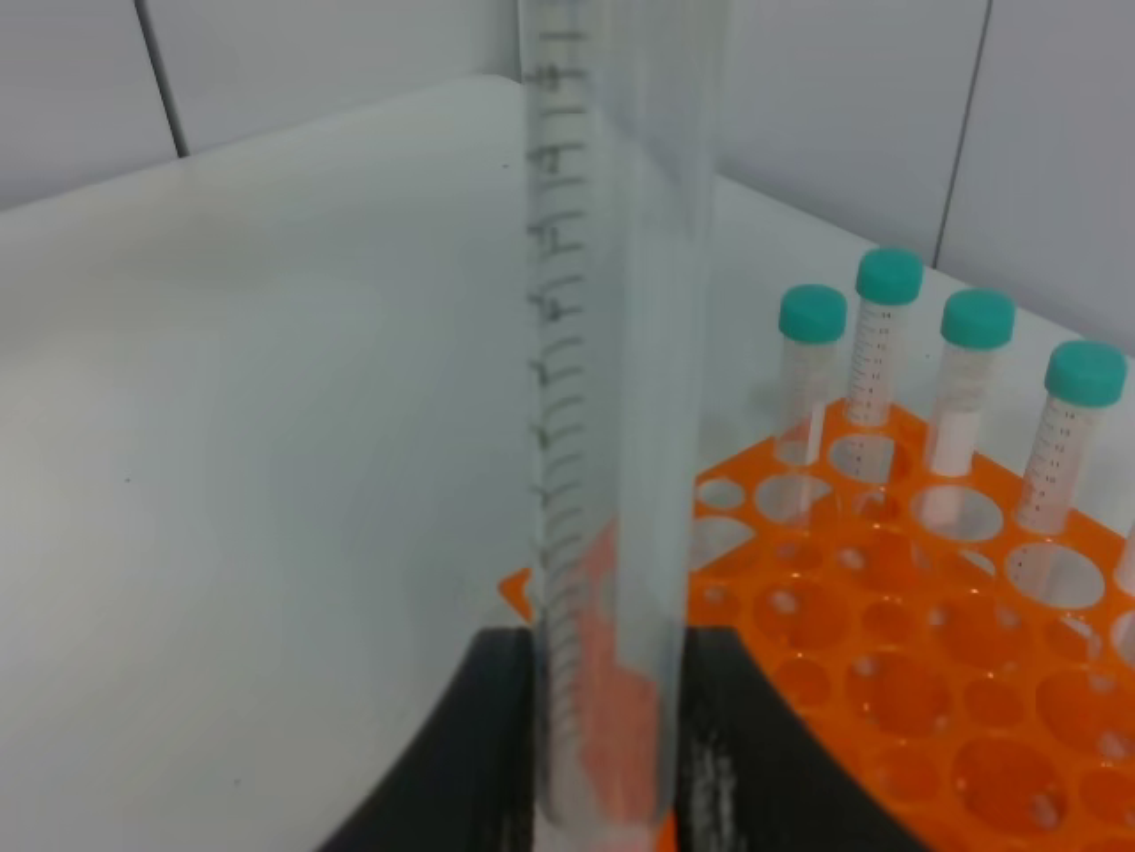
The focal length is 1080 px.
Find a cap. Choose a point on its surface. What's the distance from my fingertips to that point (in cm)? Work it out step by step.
Where the fingertips would meet: at (594, 696), depth ~ 12.0 cm
Cap: at (889, 274), depth ~ 34.5 cm
Forward = object depth - fingertip depth = 34.5 - 12.0 = 22.5 cm
Right of the fingertips ~ 9.8 cm
Down from the fingertips ~ -7.9 cm
Total distance = sqrt(forward**2 + right**2 + down**2) = sqrt(22.5**2 + 9.8**2 + (-7.9)**2) = 25.8 cm
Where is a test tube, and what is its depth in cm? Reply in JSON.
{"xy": [1086, 377], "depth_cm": 29.9}
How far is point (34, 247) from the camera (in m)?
0.62
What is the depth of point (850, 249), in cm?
60.3
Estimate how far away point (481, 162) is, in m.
0.69
